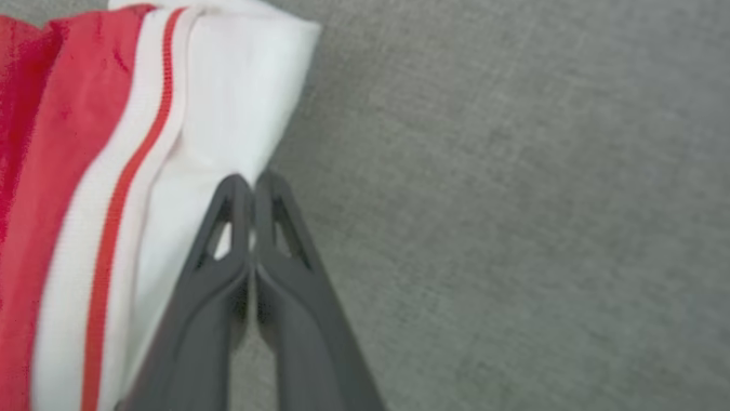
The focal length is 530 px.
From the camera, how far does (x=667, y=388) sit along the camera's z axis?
13.2 centimetres

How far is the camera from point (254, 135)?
10.7cm

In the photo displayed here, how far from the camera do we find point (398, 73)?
0.140m

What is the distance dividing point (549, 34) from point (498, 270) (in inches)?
2.36

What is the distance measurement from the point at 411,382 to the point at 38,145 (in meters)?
0.112

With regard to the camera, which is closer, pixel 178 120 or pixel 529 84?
pixel 178 120

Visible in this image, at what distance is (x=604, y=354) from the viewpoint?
0.133 meters

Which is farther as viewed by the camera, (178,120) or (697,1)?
(697,1)

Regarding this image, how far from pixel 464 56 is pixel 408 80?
0.015 m

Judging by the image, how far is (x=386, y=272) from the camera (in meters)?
0.136

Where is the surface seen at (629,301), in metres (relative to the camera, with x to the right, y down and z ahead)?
(0.058, 0.021, 0.134)

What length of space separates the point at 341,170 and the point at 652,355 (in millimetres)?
80

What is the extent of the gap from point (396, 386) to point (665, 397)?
5.7cm

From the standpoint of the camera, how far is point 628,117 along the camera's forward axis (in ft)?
0.453

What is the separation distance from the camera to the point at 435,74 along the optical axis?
140mm

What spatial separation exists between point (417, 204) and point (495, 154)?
2.2 cm

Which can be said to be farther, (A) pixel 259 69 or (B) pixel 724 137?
(B) pixel 724 137

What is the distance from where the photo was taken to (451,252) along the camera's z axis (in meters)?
0.136

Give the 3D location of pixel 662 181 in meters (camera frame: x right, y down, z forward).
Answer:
(0.066, -0.006, 0.136)

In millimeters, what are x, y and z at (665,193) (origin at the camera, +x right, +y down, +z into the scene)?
(67, -3, 136)

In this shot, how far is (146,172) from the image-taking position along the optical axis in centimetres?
11.2
